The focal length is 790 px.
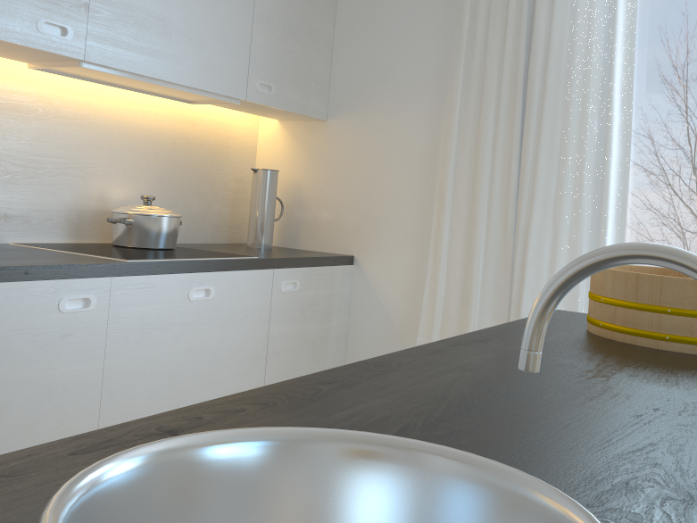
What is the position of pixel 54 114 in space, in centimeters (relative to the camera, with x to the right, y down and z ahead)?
(-104, -52, 277)

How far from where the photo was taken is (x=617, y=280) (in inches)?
61.6

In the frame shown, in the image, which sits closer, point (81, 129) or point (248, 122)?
point (81, 129)

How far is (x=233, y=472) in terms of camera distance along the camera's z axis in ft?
2.46

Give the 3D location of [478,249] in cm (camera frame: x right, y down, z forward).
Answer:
(51, -5, 311)

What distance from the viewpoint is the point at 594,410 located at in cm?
97

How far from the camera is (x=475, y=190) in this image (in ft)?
10.3

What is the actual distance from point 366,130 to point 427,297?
795mm

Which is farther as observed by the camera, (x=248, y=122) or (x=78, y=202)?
(x=248, y=122)

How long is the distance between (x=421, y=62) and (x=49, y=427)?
6.76 feet

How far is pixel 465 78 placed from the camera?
3.17 metres

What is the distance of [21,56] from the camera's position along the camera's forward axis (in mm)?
2388

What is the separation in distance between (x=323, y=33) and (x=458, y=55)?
2.20 ft

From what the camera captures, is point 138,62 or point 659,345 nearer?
point 659,345

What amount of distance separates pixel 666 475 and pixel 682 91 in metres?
2.49

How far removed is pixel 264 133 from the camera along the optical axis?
12.3 ft

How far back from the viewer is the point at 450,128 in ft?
10.5

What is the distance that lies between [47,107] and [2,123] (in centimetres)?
19

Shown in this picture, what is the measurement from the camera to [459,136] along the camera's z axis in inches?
126

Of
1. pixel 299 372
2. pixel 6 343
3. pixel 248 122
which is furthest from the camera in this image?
pixel 248 122

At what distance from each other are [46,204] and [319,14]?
4.74ft

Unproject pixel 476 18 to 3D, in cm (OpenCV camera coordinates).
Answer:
(52, -99, 314)

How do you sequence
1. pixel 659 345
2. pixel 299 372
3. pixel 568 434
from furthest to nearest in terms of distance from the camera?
pixel 299 372
pixel 659 345
pixel 568 434
